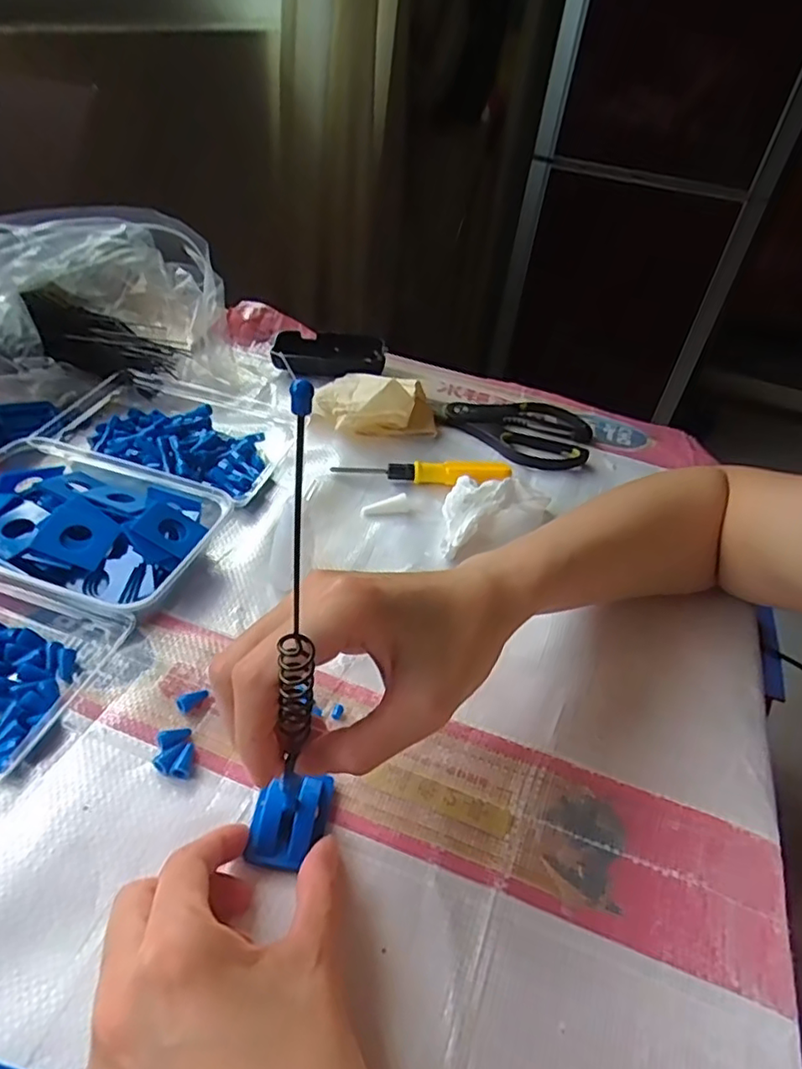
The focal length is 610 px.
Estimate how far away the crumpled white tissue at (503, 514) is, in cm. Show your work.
Edges: (440, 545), (549, 501)
Physical size parallel to the image plane ≈ 8.7 cm
Size in pixels = √((549 - 440)² + (545 - 501)²) = 118 px
Depth = focal length · physical size / size in pixels = 610 · 8.7 / 118 = 45.0 cm
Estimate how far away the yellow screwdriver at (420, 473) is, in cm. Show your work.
Edges: (333, 473), (511, 473)
Physical size parallel to the image plane ≈ 14.2 cm
Size in pixels = 511 - 333 = 178 px
Depth = focal length · physical size / size in pixels = 610 · 14.2 / 178 = 48.7 cm
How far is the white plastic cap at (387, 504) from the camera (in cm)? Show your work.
Edges: (362, 516), (410, 500)
Physical size parallel to the image plane ≈ 3.8 cm
Size in pixels = √((410 - 362)² + (516 - 500)²) = 51 px
Depth = focal length · physical size / size in pixels = 610 · 3.8 / 51 = 45.5 cm
